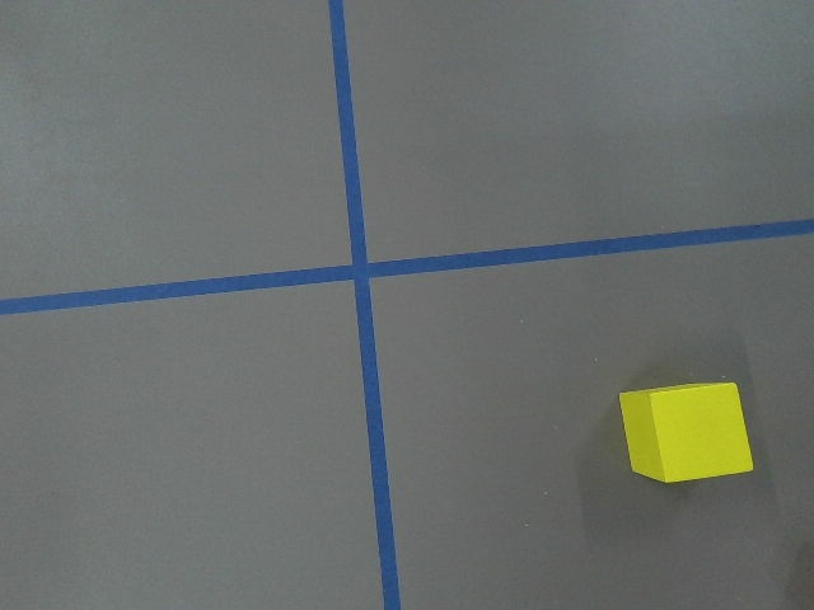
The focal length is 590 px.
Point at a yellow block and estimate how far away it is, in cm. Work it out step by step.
Location: (684, 431)
Opposite edges: (679, 385), (692, 478)
Size in the image = √((692 − 679)² + (478 − 385)²) = 94 px
Real size ≈ 5.1 cm
Depth = focal length × real size ÷ size in the image = 590 × 5.1 ÷ 94 = 32.0 cm
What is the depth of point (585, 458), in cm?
37.6
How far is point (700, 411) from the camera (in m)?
0.331
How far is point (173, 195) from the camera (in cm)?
40.0
